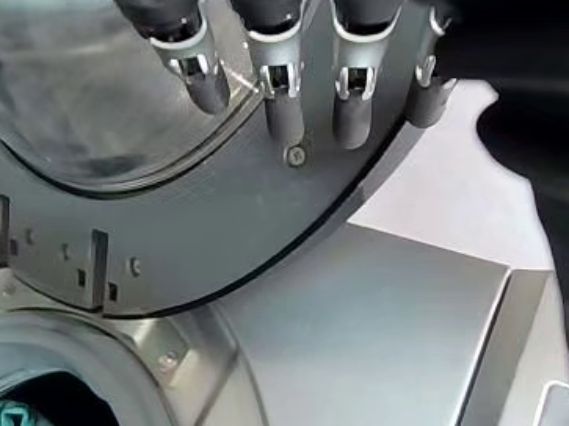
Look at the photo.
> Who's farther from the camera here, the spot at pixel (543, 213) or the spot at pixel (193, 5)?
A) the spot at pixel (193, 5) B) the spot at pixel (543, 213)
A)
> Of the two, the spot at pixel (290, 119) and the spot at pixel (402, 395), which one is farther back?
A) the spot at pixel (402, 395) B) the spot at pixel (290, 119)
A)
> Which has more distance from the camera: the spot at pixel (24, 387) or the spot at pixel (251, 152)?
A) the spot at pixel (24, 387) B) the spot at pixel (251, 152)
A)
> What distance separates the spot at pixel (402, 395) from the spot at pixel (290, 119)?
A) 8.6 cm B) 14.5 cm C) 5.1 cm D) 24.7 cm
B)
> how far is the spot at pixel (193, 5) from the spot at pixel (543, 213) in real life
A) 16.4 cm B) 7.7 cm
B)
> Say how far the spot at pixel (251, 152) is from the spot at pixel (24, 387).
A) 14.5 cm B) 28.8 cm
B)
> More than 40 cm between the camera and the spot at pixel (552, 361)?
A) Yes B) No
B)
